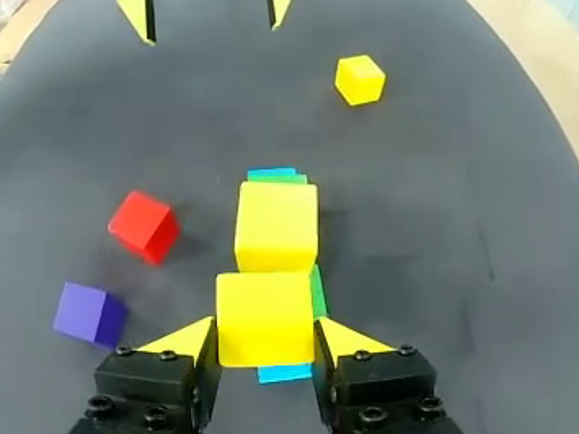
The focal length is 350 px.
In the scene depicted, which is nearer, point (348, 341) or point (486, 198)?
point (348, 341)

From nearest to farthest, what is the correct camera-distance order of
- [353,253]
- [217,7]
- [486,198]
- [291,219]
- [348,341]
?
[348,341] < [291,219] < [353,253] < [486,198] < [217,7]

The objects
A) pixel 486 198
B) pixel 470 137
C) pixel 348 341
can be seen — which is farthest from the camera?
pixel 470 137

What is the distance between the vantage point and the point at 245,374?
18.2 centimetres

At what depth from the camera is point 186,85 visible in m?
0.288

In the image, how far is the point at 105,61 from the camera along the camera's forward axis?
1.003 feet

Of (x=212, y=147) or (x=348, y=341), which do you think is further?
(x=212, y=147)

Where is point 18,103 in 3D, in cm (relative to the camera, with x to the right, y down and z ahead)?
(-29.6, -12.0, 27.6)

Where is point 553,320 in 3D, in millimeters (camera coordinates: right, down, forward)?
(203, 83, 198)

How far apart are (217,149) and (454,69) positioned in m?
0.270

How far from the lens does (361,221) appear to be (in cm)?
23.2

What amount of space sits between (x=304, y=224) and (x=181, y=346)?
0.064 metres

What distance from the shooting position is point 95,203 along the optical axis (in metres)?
0.227

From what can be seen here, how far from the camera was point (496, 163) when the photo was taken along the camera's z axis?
10.38 inches

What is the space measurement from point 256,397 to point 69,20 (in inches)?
20.11

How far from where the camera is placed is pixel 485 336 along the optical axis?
195 millimetres

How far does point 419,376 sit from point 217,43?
348 millimetres

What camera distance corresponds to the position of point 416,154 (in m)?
0.262

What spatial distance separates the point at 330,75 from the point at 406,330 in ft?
0.753

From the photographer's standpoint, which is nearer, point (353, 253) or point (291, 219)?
point (291, 219)

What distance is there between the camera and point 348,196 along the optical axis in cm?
24.0

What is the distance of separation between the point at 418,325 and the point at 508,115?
24.7cm

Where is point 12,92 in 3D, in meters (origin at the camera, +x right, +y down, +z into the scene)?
(-0.323, -0.141, 0.285)
